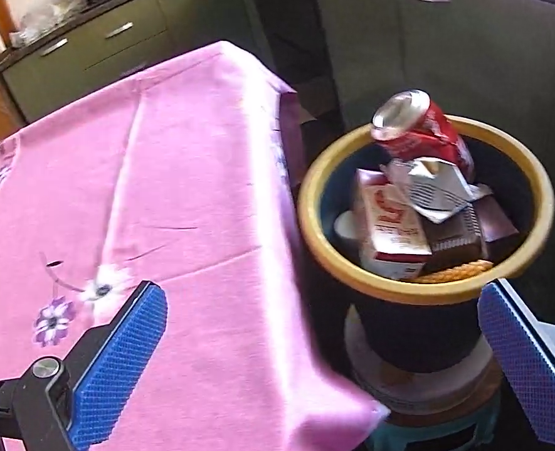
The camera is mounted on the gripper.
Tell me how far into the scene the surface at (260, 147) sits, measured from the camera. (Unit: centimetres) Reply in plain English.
Approximately 37.4 cm.
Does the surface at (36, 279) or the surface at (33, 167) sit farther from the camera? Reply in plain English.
The farther one is the surface at (33, 167).
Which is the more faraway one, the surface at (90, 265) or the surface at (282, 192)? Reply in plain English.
It's the surface at (282, 192).
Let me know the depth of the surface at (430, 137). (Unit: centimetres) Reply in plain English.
I'd say 33.3 cm.
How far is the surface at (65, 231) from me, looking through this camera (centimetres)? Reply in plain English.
It's about 35.8 cm away.
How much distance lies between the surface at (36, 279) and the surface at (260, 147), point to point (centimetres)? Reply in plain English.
25.9 cm
